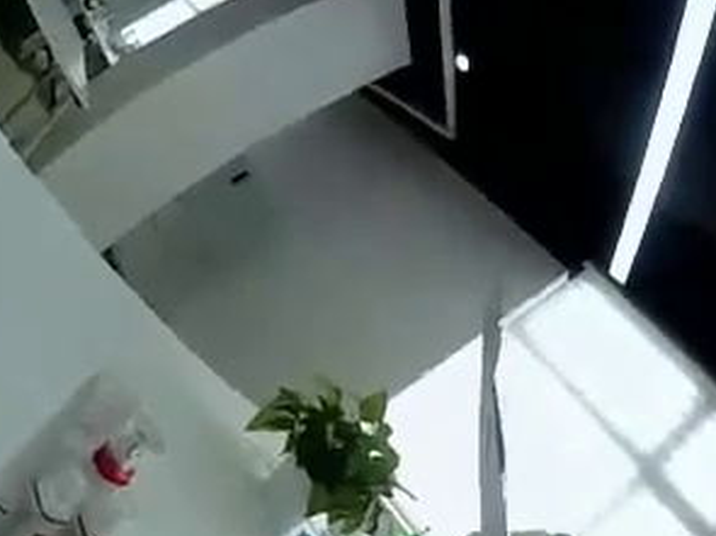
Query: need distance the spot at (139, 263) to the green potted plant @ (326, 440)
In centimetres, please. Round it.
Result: 290 centimetres
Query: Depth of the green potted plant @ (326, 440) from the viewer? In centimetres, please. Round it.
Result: 110 centimetres
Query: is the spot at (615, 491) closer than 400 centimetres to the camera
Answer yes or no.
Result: yes
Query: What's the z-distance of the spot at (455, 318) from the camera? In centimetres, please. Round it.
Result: 283 centimetres
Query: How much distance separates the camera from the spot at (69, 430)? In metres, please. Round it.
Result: 0.32 metres
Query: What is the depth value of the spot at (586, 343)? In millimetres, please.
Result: 2607 millimetres
